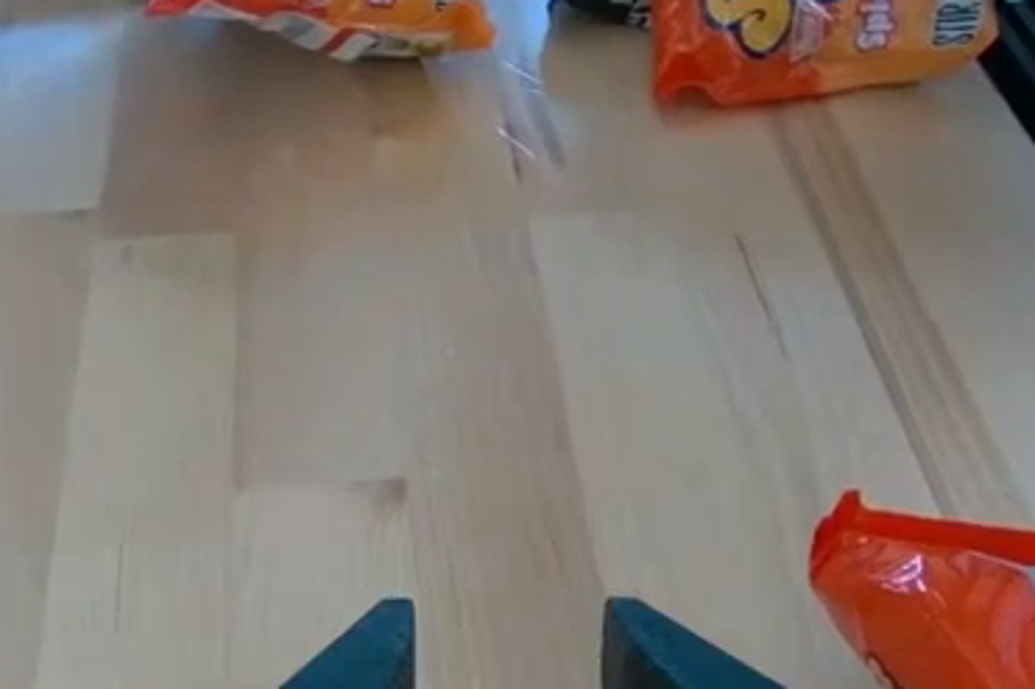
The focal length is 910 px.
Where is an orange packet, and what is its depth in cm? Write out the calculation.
Location: (776, 32)
Edge pixels: (656, 33), (994, 33)
Span in pixels = 994 - 656 = 338 px
Actual span ≈ 11.9 cm
Distance from the camera = focal length · actual span / span in pixels = 910 · 11.9 / 338 = 32.0 cm
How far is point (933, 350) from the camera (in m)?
0.271
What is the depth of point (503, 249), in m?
0.292
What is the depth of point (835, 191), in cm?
30.7
